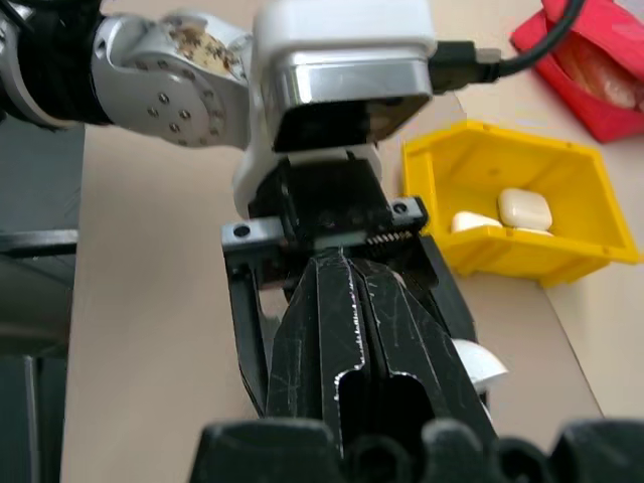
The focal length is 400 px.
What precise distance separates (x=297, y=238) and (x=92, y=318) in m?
0.198

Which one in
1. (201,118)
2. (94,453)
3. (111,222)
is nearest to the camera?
(201,118)

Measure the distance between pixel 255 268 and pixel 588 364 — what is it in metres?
0.345

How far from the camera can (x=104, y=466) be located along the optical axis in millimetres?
224

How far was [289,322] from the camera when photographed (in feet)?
0.228

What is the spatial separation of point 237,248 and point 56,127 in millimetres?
170

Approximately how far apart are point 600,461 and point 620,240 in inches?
13.92

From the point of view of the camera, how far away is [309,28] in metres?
0.094

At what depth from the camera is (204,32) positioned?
0.590 ft

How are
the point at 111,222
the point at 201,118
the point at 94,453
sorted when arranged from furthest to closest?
the point at 111,222 → the point at 94,453 → the point at 201,118

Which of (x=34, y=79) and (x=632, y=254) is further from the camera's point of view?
(x=632, y=254)

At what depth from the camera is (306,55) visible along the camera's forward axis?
0.095 metres

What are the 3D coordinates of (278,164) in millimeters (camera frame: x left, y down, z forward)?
(14, -28, 149)

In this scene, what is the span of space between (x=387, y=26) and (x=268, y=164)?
0.068m

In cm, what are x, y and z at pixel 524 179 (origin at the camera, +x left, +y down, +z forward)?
(-20.3, -5.8, 38.5)

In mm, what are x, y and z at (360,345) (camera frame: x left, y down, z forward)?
(-7, 16, 61)

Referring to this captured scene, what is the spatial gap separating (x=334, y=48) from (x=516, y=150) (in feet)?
1.015

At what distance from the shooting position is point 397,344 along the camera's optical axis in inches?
2.46

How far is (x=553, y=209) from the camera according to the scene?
38.7 centimetres

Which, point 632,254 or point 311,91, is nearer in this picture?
point 311,91

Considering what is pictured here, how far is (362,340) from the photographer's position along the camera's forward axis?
0.062 m

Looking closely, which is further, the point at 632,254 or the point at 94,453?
the point at 632,254

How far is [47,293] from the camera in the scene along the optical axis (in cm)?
44.2
